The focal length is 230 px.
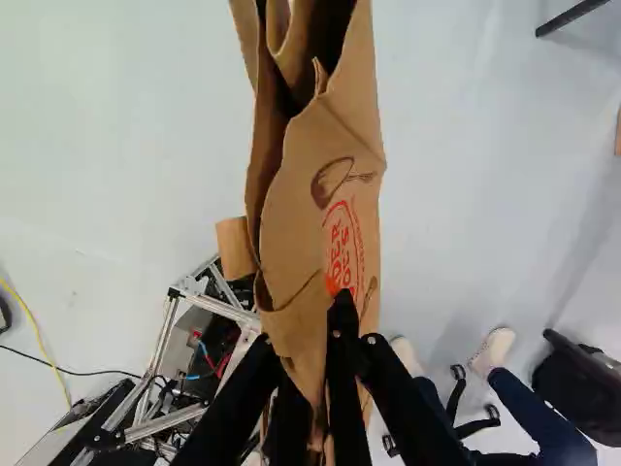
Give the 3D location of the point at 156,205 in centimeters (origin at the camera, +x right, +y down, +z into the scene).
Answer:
(-70.9, -16.2, 99.3)

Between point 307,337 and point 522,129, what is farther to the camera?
point 522,129

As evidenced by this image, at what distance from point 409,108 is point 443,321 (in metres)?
0.983

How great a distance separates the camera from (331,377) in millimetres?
106

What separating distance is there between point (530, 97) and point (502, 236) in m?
0.551

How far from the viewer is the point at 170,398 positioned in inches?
25.00

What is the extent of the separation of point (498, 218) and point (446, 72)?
0.627 meters

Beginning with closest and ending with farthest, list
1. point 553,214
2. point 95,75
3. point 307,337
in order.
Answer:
point 307,337 → point 95,75 → point 553,214

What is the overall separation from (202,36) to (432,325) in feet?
5.133

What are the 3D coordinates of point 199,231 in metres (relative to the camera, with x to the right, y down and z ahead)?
(-0.539, -0.050, 1.029)

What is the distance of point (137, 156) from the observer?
0.940 metres

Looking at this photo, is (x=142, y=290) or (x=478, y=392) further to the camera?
(x=478, y=392)

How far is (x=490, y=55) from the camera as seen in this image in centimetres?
82.3

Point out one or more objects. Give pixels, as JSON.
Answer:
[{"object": "bag", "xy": [324, 193]}]

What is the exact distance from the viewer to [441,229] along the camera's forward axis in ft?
3.327

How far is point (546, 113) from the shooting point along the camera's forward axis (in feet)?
2.864

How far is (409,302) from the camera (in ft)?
3.669

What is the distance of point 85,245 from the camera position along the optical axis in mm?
1033
